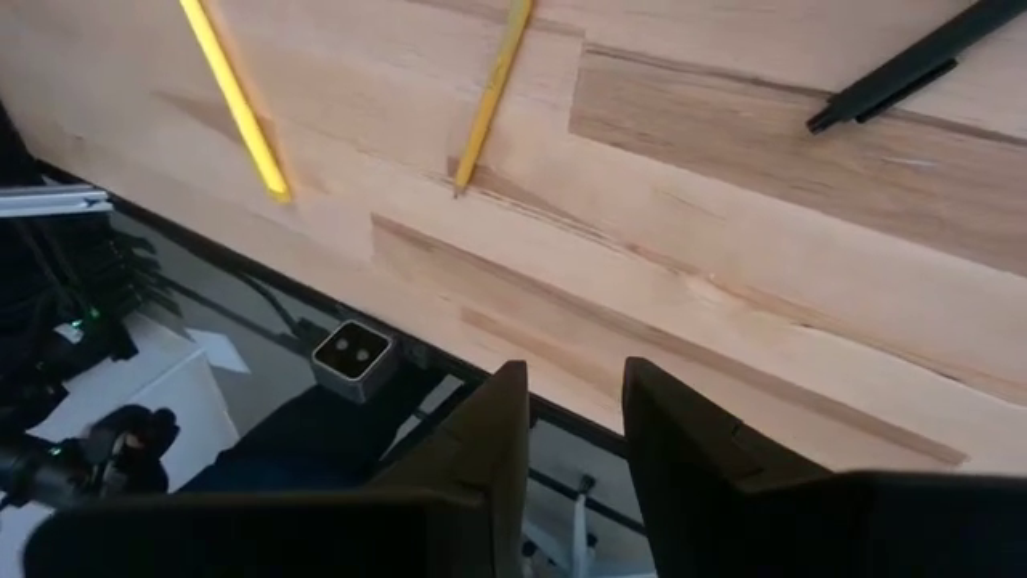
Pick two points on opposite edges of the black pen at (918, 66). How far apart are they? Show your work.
Real span ≈ 1.3 cm
Edge pixels: (907, 49), (929, 82)
Apparent span = sqrt((929 - 907)^2 + (82 - 49)^2) = 40 px
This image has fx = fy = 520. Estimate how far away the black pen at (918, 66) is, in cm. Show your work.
Depth = focal length * real span / apparent span = 520 * 1.3 / 40 = 16.9 cm
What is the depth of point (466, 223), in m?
0.29
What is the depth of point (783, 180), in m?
0.20
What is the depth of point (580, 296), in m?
0.28
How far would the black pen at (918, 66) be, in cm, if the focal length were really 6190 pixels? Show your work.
Depth = focal length * real span / apparent span = 6190 * 1.3 / 40 = 201.2 cm
